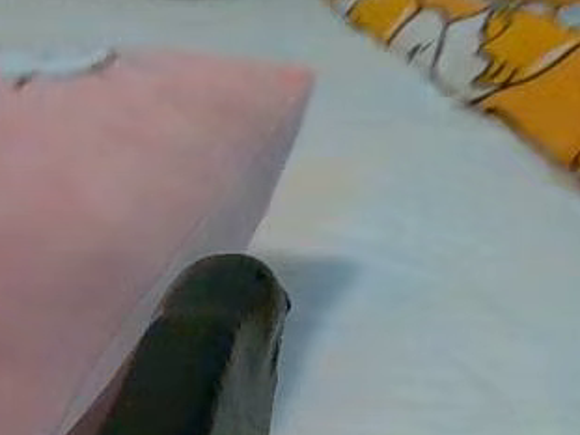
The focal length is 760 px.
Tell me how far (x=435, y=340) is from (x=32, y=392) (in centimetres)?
23.6

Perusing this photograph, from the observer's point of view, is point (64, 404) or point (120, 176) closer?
point (64, 404)

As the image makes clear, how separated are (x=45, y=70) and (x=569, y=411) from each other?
273 mm

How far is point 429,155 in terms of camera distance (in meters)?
0.619

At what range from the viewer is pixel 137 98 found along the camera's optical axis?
0.313m

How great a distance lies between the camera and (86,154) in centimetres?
27.7

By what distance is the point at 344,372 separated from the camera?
1.219ft

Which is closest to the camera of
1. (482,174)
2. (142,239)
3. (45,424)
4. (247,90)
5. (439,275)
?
(45,424)

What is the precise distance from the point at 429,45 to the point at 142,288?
0.639 m

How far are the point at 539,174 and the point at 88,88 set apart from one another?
0.394 meters

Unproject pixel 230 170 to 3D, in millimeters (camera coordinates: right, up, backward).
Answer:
(-23, 18, -303)

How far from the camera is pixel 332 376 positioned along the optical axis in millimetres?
370

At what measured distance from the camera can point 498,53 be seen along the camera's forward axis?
736 millimetres

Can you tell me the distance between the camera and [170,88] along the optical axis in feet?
1.067

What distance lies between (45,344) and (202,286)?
0.470 feet

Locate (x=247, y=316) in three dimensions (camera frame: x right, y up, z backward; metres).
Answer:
(-0.005, -0.011, -0.084)

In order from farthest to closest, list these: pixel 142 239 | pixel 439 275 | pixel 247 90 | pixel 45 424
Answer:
1. pixel 439 275
2. pixel 247 90
3. pixel 142 239
4. pixel 45 424

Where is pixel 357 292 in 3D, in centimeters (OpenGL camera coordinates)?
(3.9, -4.3, -43.6)

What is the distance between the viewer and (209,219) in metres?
0.287

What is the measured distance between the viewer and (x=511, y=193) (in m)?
0.559

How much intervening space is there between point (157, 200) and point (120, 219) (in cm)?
1.7

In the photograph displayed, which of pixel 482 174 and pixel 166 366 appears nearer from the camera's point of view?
pixel 166 366

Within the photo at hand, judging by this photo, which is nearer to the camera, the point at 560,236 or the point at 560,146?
the point at 560,236
